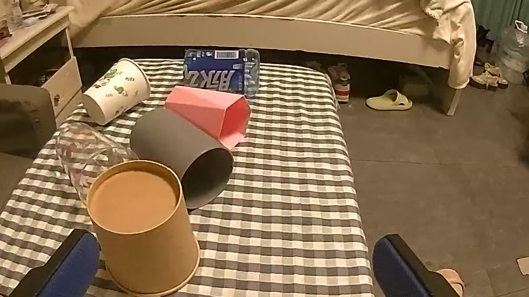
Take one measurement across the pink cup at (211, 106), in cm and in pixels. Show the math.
Actual size ~ 9.7 cm
Opposite edges: (182, 86), (245, 129)
Apparent size = sqrt((245 - 182)**2 + (129 - 86)**2) = 76 px
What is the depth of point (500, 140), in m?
1.279
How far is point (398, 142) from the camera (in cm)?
124.9
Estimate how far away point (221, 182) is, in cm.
34.8
